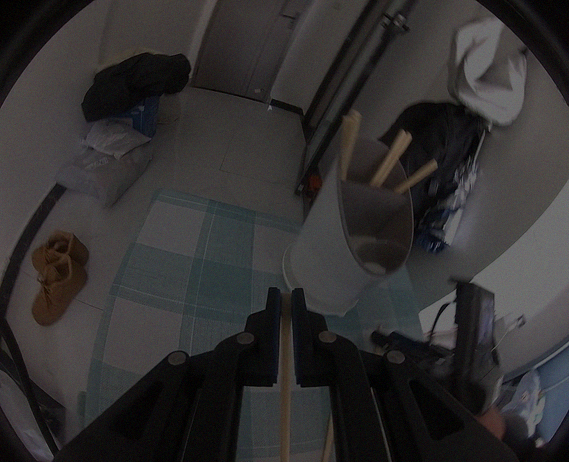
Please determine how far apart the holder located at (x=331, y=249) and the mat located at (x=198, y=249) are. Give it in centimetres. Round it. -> 15 centimeters
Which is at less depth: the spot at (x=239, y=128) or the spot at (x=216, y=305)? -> The spot at (x=216, y=305)
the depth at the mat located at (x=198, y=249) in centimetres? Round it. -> 25 centimeters
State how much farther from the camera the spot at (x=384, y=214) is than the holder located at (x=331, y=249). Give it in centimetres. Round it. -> 4 centimeters
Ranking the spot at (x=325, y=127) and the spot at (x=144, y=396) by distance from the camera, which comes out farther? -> The spot at (x=325, y=127)
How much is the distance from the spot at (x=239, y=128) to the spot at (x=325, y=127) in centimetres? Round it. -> 63 centimeters
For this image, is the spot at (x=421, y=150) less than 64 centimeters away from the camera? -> Yes
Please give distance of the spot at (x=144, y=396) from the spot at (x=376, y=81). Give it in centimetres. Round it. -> 113 centimeters
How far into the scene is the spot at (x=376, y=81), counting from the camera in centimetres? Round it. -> 73 centimeters
